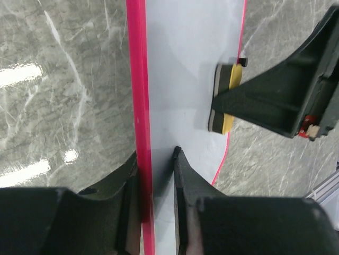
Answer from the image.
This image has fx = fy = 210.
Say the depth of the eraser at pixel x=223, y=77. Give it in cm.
20.8 cm
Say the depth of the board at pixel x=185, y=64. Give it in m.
0.142 m
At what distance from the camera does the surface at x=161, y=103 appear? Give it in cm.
11.9 cm
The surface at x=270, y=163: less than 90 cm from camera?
Yep
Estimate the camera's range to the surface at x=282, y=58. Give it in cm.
40.3 cm
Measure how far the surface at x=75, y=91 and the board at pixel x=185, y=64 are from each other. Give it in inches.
6.4 in
